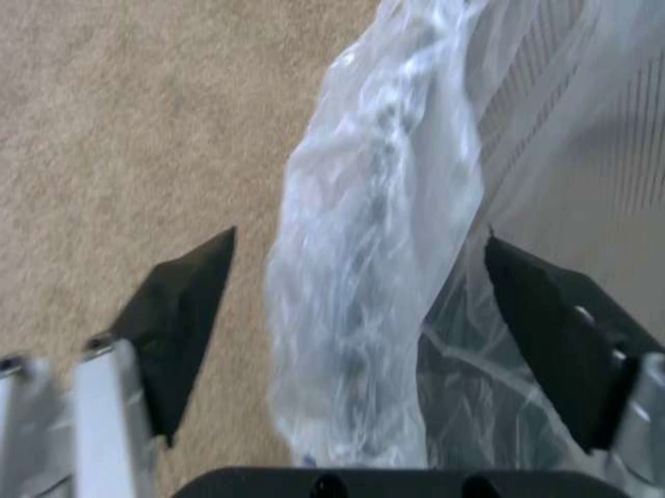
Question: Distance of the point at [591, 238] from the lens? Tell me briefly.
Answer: 20.2 centimetres or so.

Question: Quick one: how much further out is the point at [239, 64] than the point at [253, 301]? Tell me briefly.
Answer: Something like 6.6 centimetres.

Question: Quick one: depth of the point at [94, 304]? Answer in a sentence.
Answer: Its depth is about 32.3 centimetres.

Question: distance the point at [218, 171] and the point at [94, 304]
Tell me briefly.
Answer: Approximately 15.5 centimetres.

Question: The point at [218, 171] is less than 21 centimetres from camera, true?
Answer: No.

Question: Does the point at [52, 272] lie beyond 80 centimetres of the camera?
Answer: No.

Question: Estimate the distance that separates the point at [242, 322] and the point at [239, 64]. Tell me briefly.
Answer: Estimated: 23.0 centimetres.

